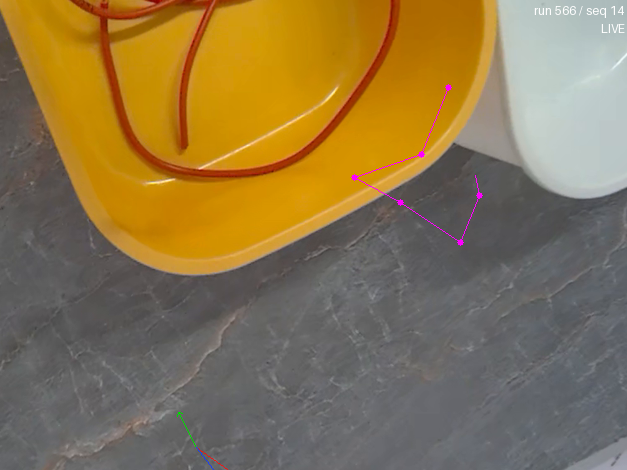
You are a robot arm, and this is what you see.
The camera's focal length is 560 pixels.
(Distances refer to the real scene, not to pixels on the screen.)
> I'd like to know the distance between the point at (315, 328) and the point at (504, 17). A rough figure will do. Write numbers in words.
Sixteen centimetres.
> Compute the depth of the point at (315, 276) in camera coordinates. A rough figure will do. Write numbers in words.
Thirty-one centimetres.
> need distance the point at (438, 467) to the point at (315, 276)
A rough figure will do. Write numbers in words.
Fifteen centimetres.
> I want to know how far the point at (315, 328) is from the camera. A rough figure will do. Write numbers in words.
Thirty-two centimetres.
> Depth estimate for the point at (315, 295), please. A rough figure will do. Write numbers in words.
Thirty-one centimetres.
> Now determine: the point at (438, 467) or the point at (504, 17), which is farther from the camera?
The point at (438, 467).
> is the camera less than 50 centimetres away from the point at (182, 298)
Yes.
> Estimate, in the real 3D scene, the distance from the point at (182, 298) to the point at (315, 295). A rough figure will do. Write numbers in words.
Seven centimetres.
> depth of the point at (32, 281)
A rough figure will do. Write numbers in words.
Twenty-three centimetres.
